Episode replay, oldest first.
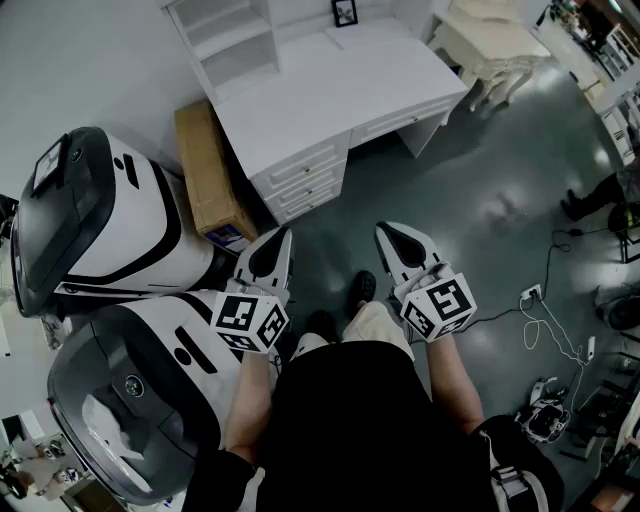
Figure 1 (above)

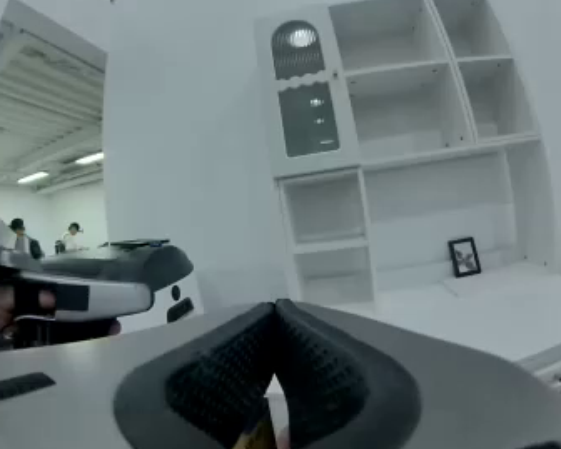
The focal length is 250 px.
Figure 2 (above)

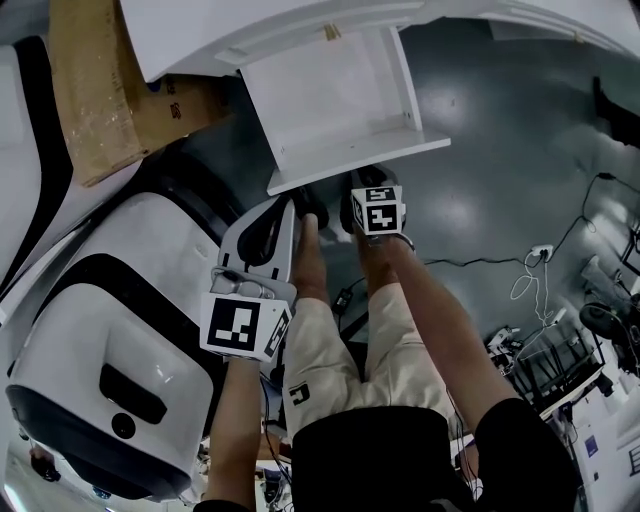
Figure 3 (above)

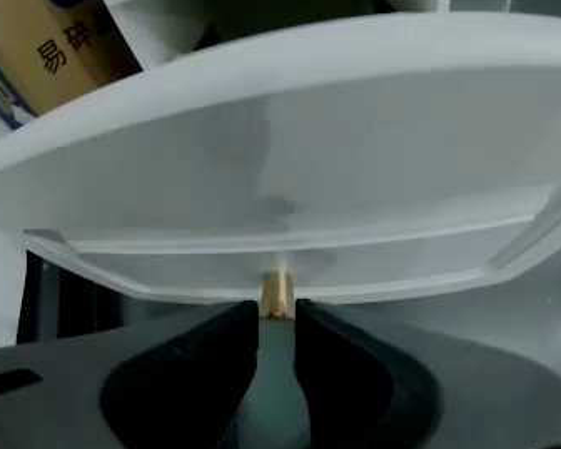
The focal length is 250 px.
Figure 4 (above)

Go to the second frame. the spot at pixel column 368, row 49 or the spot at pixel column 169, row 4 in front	The spot at pixel column 368, row 49
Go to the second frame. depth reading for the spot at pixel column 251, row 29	105.4 cm
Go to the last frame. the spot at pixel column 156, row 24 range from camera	24.1 cm
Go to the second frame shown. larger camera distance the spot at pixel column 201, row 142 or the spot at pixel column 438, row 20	The spot at pixel column 201, row 142
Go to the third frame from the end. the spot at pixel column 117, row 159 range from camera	137.4 cm
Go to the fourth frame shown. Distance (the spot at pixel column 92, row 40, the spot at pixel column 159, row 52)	14.0 cm
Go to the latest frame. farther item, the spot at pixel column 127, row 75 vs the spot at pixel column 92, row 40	The spot at pixel column 127, row 75
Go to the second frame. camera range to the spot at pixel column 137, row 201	135.2 cm
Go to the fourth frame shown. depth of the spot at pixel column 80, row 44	24.7 cm
